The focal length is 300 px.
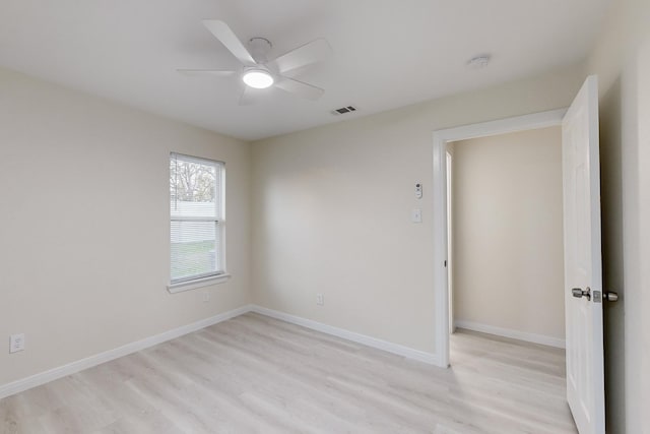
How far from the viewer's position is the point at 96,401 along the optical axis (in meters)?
2.12

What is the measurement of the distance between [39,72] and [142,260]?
176cm

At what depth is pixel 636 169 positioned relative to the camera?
127 centimetres

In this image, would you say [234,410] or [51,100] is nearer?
[234,410]

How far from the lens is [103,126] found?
108 inches

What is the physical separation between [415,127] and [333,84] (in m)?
0.90

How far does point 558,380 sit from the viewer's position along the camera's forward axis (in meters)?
2.36

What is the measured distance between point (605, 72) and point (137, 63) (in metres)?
2.95

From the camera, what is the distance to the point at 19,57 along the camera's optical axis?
2.04 metres

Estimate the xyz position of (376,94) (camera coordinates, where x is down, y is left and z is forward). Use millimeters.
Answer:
(-1077, -450, 2594)

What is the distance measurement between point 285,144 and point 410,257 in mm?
2131

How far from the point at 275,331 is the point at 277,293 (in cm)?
58

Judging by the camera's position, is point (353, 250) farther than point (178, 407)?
Yes

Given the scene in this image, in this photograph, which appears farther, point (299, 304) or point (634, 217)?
point (299, 304)

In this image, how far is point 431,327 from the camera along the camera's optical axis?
2693 mm

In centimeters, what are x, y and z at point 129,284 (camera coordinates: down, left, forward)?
(66, 193, 292)

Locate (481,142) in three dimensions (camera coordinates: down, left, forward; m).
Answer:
(-0.86, -1.81, 3.42)

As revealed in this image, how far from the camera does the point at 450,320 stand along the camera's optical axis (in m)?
3.36

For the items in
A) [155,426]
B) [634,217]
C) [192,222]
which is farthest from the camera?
[192,222]

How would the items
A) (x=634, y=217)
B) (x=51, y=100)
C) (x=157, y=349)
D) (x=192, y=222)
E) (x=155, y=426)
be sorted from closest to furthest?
1. (x=634, y=217)
2. (x=155, y=426)
3. (x=51, y=100)
4. (x=157, y=349)
5. (x=192, y=222)

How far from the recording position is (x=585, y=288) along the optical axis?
1.59 m

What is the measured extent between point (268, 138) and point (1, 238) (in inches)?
107

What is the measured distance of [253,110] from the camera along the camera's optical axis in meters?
2.99
